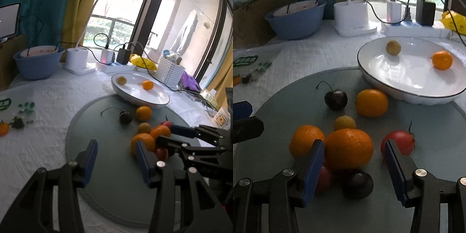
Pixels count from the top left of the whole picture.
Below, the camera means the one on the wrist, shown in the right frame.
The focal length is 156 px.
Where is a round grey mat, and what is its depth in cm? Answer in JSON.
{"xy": [444, 138], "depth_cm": 15.3}
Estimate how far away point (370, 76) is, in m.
0.183
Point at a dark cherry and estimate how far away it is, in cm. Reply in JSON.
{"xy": [357, 184], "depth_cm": 11.0}
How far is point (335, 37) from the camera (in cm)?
35.2
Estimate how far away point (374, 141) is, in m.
0.161
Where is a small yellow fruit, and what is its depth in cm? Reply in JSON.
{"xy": [344, 123], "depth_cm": 15.4}
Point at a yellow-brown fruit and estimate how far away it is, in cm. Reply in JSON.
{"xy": [393, 47], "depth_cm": 25.4}
